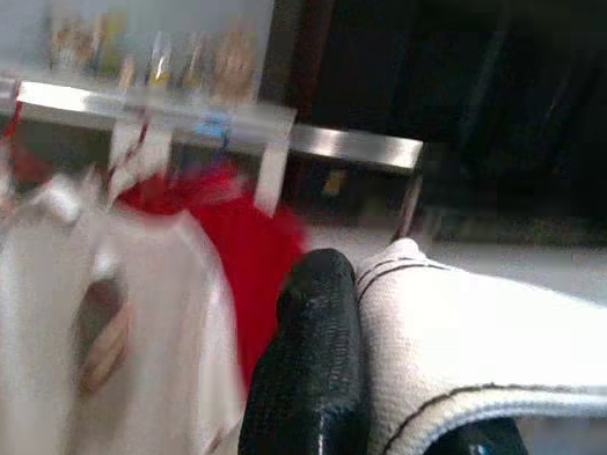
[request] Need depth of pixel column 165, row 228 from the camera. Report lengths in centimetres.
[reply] It's 59.9 centimetres away.
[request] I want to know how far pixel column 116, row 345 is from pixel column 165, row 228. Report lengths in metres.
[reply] Around 0.152 metres.
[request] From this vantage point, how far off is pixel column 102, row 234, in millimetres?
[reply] Roughly 519 millimetres.
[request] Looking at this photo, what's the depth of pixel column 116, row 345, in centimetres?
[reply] Close to 55.0 centimetres.
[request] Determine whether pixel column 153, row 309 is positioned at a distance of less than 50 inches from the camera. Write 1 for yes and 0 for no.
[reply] 1
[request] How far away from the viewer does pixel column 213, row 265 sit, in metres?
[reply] That's 0.582 metres.
